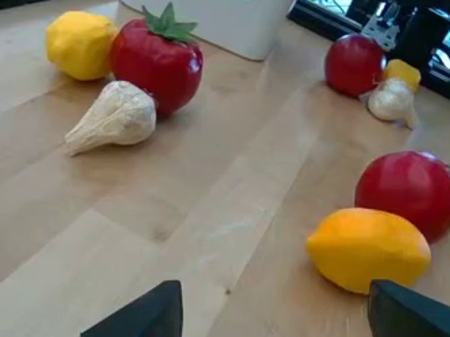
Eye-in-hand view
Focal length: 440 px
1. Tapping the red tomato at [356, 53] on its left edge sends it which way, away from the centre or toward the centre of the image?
away from the centre
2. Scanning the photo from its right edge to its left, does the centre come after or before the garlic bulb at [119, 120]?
before
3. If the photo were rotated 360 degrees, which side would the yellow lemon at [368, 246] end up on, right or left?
right
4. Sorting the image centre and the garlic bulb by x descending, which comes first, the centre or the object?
the centre
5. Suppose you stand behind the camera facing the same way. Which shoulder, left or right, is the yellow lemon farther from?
left
